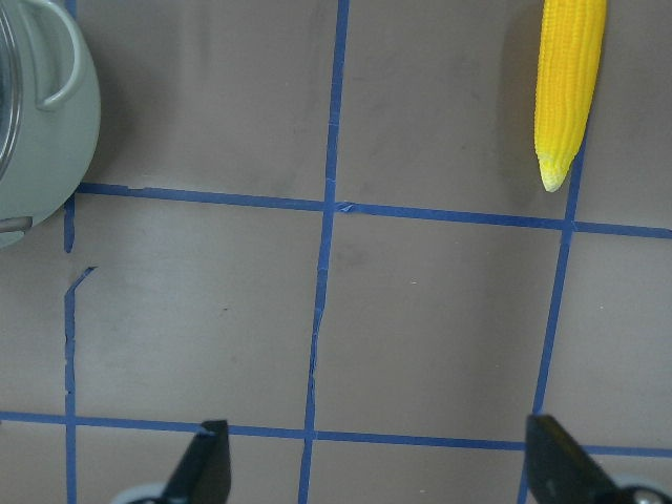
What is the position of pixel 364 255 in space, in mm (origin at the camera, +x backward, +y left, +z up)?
(-479, -27, -2)

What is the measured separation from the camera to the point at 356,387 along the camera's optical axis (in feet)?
1.654

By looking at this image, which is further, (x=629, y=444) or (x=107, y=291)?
(x=629, y=444)

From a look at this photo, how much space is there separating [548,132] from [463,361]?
23.7 cm

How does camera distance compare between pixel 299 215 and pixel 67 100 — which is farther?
pixel 299 215

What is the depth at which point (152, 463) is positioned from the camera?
511mm

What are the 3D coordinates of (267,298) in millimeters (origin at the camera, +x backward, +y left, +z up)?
(-484, 70, -45)

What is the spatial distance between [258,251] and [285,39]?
197 mm

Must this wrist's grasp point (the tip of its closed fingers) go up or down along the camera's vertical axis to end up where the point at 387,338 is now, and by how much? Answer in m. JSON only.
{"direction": "down", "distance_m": 0.028}

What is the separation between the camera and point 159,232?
1.535 ft

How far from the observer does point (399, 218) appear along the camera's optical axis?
0.474m

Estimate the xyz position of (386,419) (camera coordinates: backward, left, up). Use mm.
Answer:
(-512, -52, -174)

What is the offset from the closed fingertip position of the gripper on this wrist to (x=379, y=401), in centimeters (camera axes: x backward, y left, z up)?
(-34.7, -3.2, -9.6)

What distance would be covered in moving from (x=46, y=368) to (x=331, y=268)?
303 mm

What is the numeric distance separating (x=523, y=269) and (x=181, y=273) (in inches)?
13.33

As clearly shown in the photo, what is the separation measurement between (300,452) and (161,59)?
0.411 metres

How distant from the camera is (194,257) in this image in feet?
1.554

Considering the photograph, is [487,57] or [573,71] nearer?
[573,71]

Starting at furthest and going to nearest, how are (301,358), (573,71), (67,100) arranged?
(301,358), (573,71), (67,100)

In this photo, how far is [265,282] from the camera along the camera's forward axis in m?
0.481

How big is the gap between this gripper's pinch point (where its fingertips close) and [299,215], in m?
0.327

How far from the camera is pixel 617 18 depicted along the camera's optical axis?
446 mm

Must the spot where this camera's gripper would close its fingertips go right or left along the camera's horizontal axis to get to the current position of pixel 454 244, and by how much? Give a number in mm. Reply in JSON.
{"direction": "right", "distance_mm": 103}

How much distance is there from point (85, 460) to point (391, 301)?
360 mm

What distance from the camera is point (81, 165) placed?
1.324 feet

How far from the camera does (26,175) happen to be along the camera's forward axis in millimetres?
344

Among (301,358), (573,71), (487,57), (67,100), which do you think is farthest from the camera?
(301,358)
